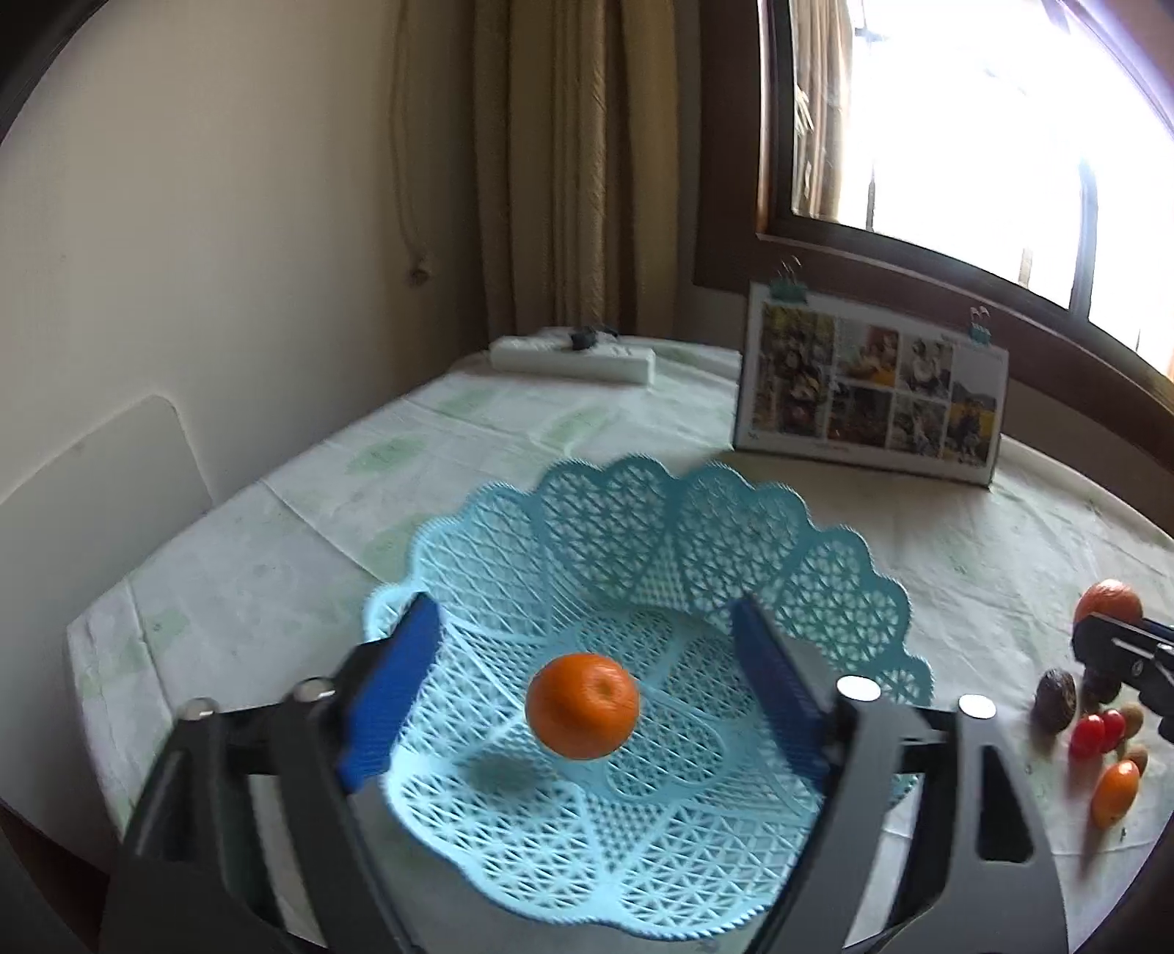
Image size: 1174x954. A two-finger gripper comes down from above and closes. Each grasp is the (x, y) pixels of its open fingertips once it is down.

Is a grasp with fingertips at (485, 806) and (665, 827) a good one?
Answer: No

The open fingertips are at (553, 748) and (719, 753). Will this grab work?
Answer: No

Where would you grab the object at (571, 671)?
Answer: [[500, 724], [661, 726]]

